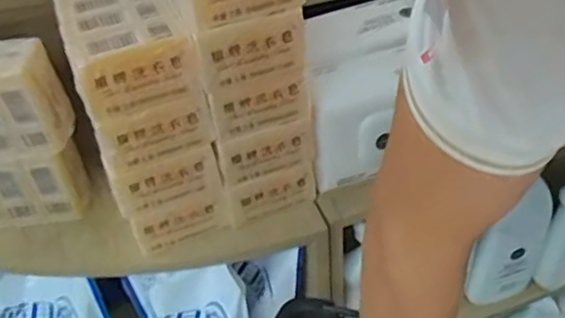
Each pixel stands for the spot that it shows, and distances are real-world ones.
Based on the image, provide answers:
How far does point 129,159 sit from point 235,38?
12.9 centimetres

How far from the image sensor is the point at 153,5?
490mm

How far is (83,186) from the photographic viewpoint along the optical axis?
60.9 cm

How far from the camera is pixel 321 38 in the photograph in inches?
25.30

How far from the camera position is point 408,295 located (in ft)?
1.125

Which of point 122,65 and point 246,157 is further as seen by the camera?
point 246,157

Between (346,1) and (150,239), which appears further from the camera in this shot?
(346,1)

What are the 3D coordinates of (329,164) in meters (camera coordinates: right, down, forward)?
(0.046, 0.006, 0.588)

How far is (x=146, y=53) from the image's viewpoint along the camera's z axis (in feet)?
1.484

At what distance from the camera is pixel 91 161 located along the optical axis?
2.257 ft

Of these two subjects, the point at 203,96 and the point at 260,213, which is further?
the point at 260,213

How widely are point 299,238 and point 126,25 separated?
24.5 centimetres

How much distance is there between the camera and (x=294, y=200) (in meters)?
0.597

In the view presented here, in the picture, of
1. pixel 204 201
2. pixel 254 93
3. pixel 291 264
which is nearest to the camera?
pixel 254 93

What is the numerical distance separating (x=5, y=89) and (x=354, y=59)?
315mm

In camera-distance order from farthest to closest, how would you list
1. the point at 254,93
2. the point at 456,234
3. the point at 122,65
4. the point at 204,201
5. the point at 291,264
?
the point at 291,264, the point at 204,201, the point at 254,93, the point at 122,65, the point at 456,234

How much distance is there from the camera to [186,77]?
1.555ft

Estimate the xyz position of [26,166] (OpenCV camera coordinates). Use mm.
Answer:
(-229, 8, 567)

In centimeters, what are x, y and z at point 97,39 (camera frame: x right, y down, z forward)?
(-13.4, -8.6, 46.1)

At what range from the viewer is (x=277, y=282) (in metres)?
0.676

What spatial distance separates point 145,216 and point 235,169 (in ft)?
0.289

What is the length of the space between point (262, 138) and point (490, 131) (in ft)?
0.943

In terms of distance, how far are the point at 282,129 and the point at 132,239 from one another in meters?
0.174
